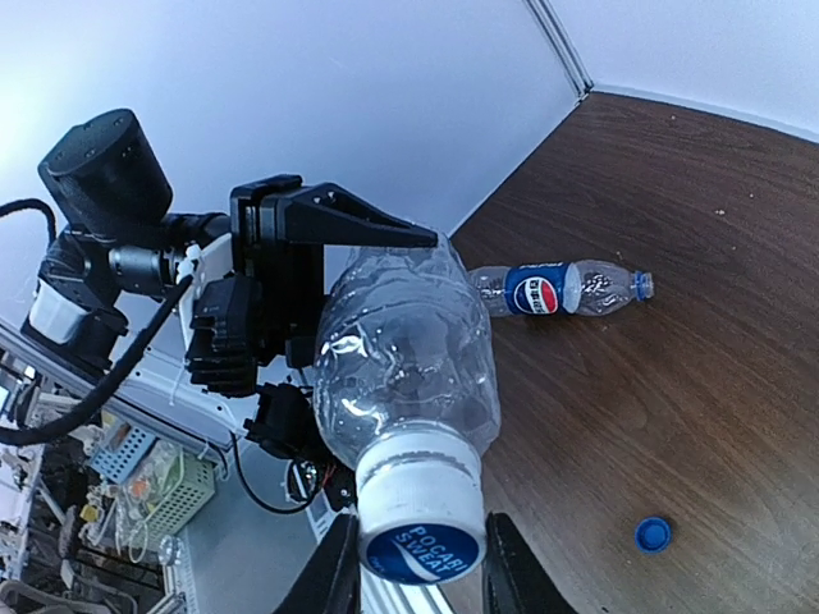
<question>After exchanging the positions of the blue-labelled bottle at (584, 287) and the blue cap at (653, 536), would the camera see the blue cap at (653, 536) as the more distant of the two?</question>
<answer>Yes</answer>
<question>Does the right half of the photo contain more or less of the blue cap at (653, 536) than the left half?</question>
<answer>More</answer>
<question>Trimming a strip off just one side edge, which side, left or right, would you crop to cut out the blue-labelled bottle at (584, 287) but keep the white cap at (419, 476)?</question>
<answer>Right</answer>
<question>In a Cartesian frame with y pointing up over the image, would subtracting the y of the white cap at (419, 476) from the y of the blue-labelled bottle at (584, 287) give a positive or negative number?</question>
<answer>Positive</answer>
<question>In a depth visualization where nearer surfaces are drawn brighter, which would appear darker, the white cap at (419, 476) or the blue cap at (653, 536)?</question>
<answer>The blue cap</answer>
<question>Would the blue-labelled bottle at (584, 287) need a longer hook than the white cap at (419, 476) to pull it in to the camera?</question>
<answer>Yes</answer>
